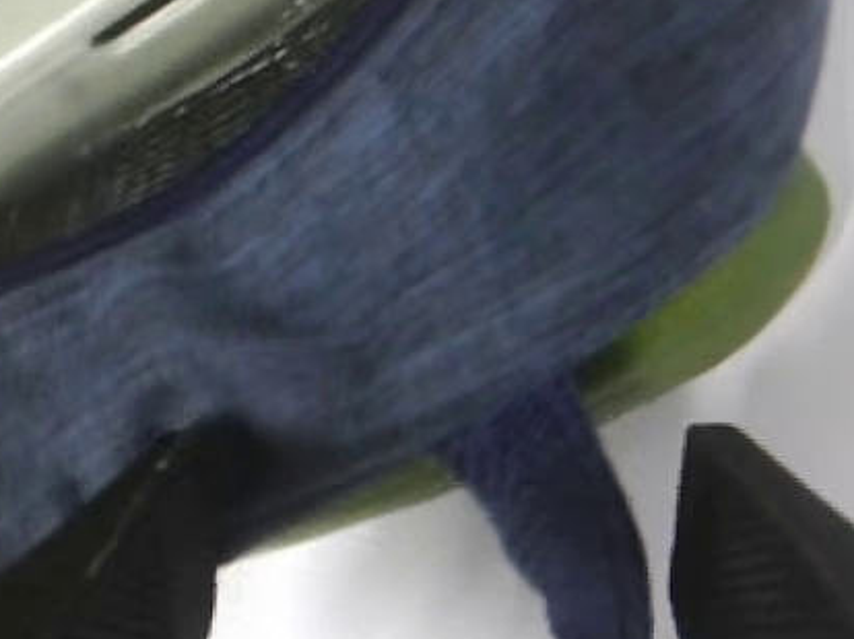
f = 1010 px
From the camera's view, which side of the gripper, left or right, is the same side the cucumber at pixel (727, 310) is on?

right

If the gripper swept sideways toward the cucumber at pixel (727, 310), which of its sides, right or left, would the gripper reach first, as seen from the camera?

left

